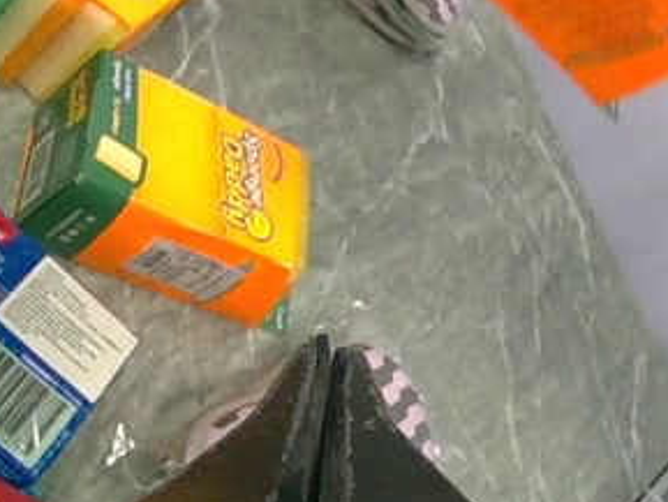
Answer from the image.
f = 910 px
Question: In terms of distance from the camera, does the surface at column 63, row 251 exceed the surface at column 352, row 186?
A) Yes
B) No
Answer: B) No

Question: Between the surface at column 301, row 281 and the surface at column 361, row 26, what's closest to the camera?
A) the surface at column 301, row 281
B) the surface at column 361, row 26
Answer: A) the surface at column 301, row 281

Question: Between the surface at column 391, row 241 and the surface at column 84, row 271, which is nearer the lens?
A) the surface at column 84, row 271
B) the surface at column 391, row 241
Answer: A) the surface at column 84, row 271

